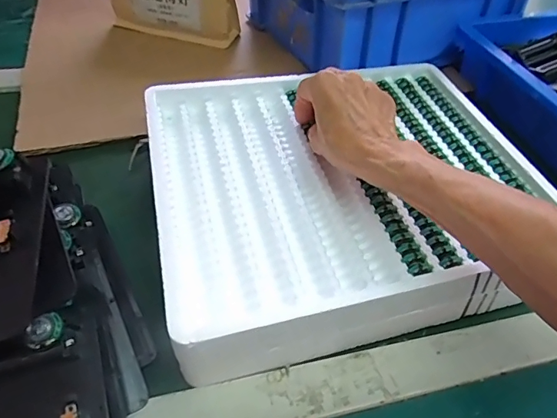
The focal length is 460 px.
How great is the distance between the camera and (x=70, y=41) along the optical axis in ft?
2.062

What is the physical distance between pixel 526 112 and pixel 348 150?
0.273 metres

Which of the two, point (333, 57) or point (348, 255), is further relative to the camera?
point (333, 57)

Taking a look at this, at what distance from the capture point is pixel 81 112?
52.4 centimetres

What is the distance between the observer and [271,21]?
648 mm

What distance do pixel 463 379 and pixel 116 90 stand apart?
0.480 meters

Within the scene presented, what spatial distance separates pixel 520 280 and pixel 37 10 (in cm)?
75.3

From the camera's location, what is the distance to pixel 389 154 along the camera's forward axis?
310 mm

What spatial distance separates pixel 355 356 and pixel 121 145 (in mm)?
324

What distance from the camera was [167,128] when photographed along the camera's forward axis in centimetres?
43.4

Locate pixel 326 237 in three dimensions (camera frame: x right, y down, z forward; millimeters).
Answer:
(38, 22, 350)

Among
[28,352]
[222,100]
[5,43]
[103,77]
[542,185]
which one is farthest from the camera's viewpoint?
[5,43]

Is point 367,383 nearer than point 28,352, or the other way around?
point 28,352

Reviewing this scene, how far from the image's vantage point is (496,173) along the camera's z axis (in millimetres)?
392

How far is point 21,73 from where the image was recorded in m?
0.576

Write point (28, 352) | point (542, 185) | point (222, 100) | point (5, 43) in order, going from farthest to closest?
point (5, 43) > point (222, 100) > point (542, 185) > point (28, 352)

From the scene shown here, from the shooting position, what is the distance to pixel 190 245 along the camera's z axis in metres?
0.340

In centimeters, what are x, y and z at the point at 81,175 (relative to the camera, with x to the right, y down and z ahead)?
(-18.5, -3.2, 45.8)

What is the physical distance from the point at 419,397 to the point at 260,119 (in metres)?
0.282

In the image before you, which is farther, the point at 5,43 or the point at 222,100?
the point at 5,43

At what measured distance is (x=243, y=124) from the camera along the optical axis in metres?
0.440

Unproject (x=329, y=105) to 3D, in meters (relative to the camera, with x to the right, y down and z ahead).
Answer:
(0.041, -0.080, 0.350)

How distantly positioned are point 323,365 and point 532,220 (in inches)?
6.64
